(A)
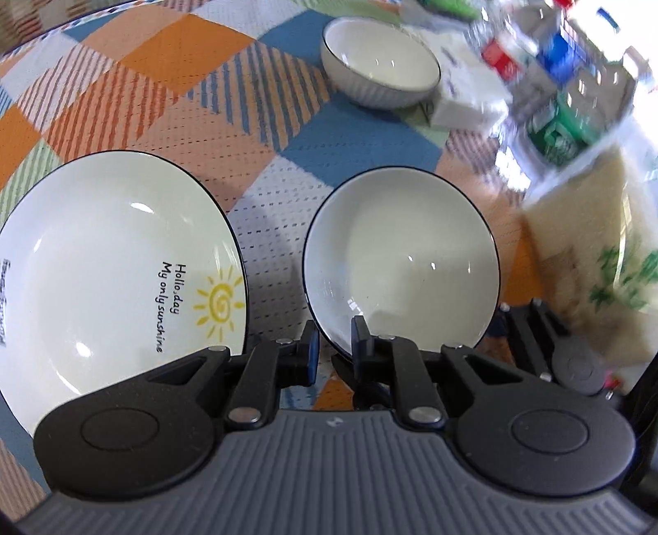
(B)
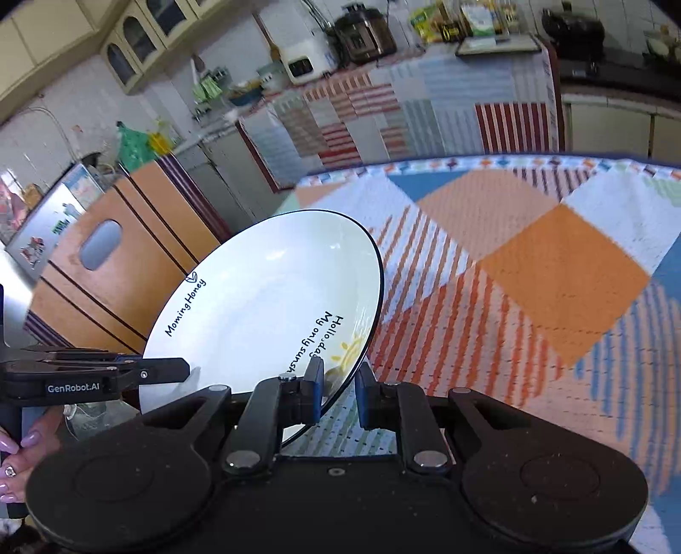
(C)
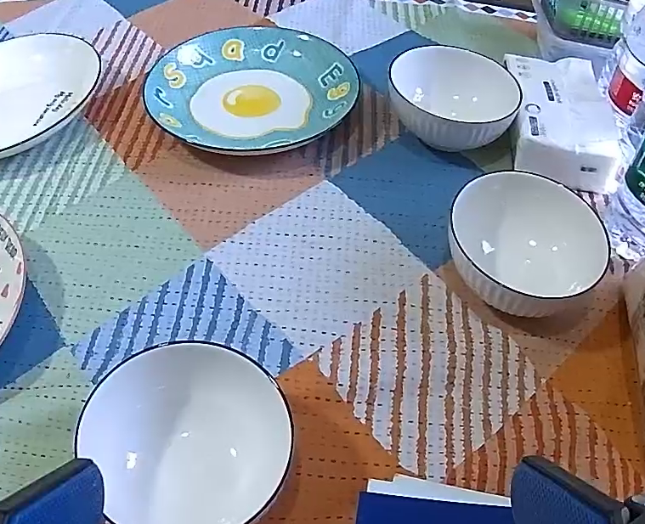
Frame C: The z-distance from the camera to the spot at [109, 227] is 49 cm.
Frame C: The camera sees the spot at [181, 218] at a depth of 50 cm.
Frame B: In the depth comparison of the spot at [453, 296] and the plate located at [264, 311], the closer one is the plate located at [264, 311].
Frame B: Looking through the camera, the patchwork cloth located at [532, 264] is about 23 cm away.
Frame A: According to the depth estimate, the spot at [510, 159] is 30 cm from the camera.
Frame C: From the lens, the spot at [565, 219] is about 45 cm away.
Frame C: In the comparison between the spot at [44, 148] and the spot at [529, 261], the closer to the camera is the spot at [529, 261].
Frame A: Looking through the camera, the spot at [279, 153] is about 24 cm away.
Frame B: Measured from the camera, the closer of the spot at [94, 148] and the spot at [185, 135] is the spot at [94, 148].
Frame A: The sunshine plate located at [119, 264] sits 17 cm from the camera.
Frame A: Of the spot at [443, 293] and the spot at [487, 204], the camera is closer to the spot at [443, 293].
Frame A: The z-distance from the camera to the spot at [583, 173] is 21 cm.
